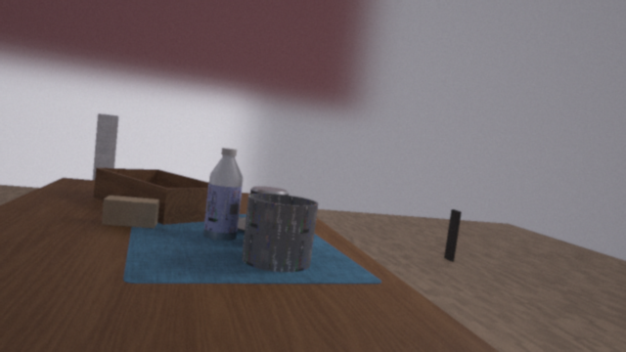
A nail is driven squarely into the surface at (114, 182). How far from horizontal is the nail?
0 deg.
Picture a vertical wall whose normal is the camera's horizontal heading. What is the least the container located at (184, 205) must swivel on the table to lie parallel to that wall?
40 deg.
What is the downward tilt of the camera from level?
5 deg.
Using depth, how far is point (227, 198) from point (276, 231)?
19.2 cm.
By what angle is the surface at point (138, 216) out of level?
90 deg.
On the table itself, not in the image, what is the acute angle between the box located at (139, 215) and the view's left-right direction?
12 deg.
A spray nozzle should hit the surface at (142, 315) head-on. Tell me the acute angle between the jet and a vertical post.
0 deg.
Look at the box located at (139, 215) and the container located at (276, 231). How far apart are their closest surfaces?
22.7 cm.
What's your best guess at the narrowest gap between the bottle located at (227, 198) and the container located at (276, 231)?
8.6 cm.
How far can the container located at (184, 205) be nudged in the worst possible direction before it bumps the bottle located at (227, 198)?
9.0 cm.
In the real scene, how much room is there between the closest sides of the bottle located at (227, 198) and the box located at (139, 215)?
9.9 cm.
